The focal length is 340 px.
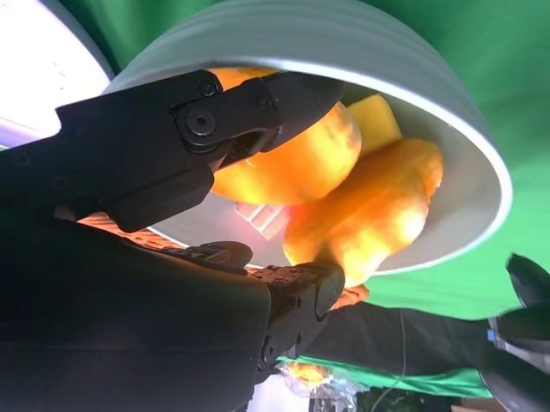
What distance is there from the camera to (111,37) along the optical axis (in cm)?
19.6

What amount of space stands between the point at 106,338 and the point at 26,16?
0.740 ft

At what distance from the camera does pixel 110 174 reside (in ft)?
0.22

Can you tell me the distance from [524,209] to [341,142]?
25.6 cm

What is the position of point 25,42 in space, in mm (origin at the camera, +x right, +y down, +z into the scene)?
(-160, -102, 208)

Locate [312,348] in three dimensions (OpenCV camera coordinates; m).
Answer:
(0.091, 0.397, 0.924)

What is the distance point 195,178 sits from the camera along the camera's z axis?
7.9 cm

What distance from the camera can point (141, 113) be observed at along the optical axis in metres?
0.07

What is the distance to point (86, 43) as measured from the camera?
0.614 ft

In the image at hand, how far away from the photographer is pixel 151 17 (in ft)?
0.59

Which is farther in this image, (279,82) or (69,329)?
(279,82)

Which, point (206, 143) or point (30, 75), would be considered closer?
point (206, 143)

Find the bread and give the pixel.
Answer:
(293, 163)

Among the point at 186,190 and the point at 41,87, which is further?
the point at 41,87

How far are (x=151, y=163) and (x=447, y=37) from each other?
16.7 cm

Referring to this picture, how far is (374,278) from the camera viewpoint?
1.664 ft

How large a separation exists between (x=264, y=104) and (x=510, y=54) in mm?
160

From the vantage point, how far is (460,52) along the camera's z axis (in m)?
0.17
